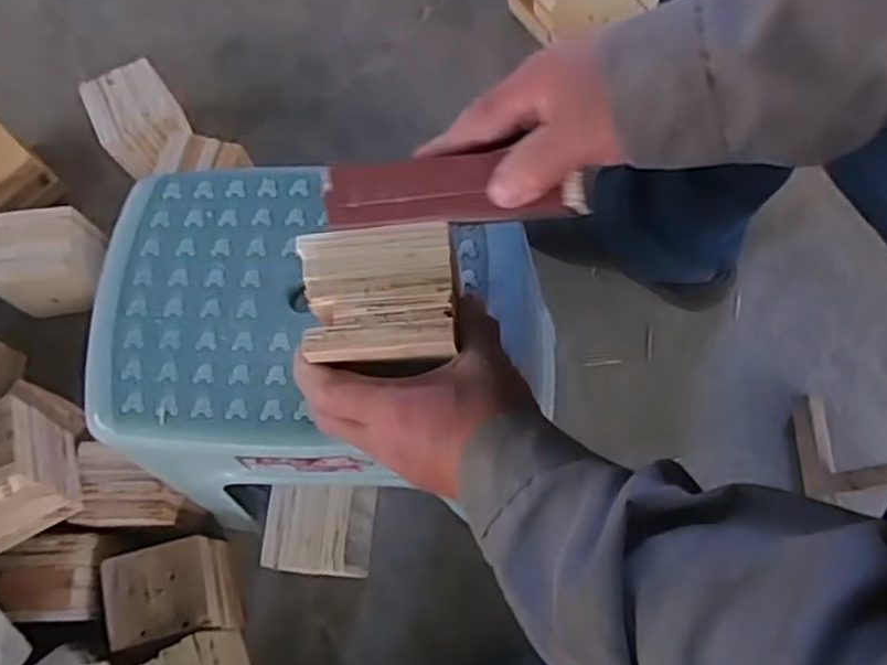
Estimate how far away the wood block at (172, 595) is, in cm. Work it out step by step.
Edges: (103, 608), (237, 578)
Real size ≈ 13.4 cm
Size in pixels = √((237 − 103)² + (608 − 578)²) = 137 px
Focal length ≈ 740 px
Depth = focal length × real size / size in pixels = 740 × 13.4 / 137 = 72.4 cm
